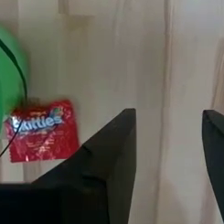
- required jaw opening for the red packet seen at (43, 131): 8.1 centimetres
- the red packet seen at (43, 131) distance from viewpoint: 33.8 centimetres
